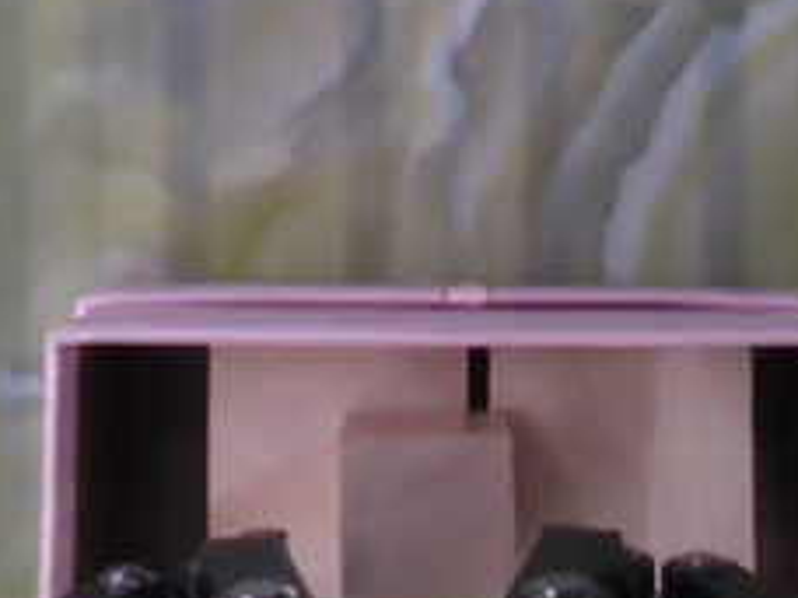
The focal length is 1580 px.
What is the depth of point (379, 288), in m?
0.338
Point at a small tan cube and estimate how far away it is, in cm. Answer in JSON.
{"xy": [432, 505], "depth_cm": 26.6}
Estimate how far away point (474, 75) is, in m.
0.349
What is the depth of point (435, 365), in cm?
29.1
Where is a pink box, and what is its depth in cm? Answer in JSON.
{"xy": [449, 333], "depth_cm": 27.8}
